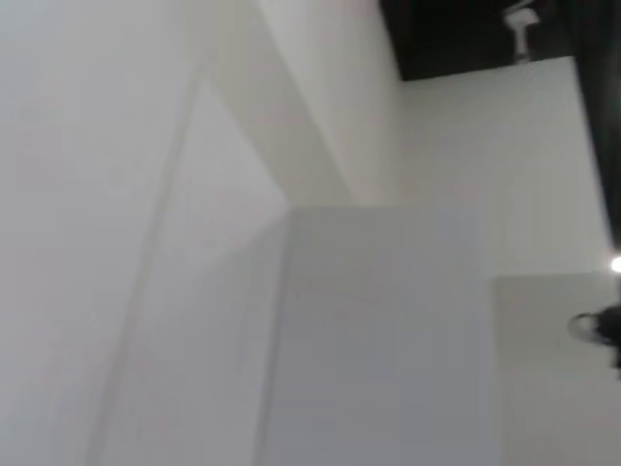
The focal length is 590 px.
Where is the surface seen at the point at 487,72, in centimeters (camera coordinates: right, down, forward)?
(86.8, -77.5, 281.9)

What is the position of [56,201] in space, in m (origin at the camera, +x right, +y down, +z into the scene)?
(-0.260, -0.036, 0.627)

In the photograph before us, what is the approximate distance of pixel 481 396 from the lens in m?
0.98

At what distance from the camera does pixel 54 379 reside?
60.7 cm

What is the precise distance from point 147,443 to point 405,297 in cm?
53.6

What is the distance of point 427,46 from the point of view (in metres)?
2.81

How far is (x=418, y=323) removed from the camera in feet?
3.48

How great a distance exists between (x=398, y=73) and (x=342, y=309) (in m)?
2.04

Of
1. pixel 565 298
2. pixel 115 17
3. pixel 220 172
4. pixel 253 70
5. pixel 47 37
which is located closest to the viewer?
pixel 47 37

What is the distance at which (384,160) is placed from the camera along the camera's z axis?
240.6cm

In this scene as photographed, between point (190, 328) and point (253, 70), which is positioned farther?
point (253, 70)

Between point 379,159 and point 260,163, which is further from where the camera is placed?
point 379,159

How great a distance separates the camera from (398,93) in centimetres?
282.4

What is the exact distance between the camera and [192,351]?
2.844 ft

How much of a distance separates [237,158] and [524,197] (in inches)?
65.09

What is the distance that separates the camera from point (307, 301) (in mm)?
1125

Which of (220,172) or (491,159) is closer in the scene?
(220,172)

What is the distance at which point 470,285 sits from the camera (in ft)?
3.57

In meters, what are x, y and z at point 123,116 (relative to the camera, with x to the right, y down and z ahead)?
(-0.227, -0.151, 0.750)

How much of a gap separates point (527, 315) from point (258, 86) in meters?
1.39

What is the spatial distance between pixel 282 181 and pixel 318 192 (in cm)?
27.3

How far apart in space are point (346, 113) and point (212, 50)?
3.101ft

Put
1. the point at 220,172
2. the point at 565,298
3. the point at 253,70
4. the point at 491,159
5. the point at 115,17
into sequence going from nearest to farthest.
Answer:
the point at 115,17, the point at 220,172, the point at 253,70, the point at 565,298, the point at 491,159
